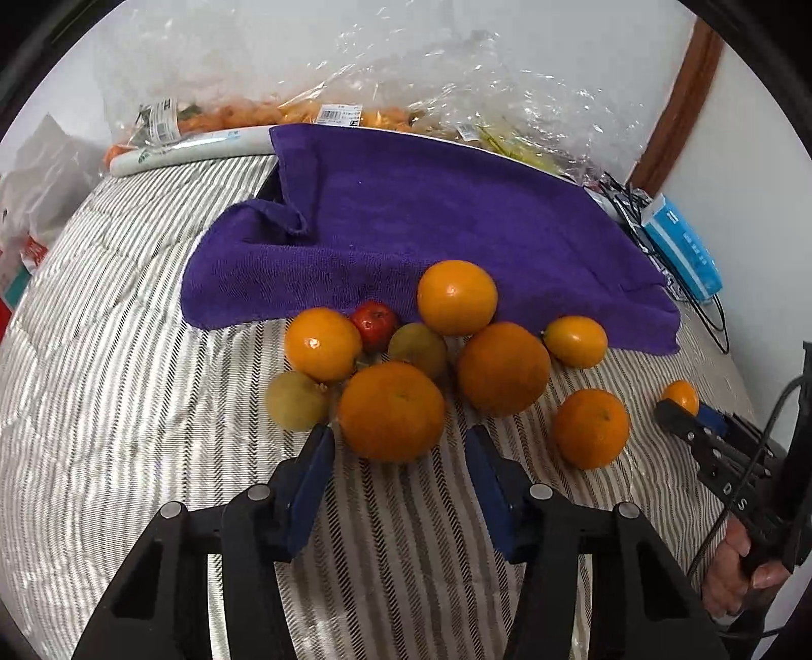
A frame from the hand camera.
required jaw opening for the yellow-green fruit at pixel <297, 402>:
26 mm
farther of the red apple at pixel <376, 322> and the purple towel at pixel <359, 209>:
the purple towel
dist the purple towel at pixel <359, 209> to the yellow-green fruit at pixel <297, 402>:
158 mm
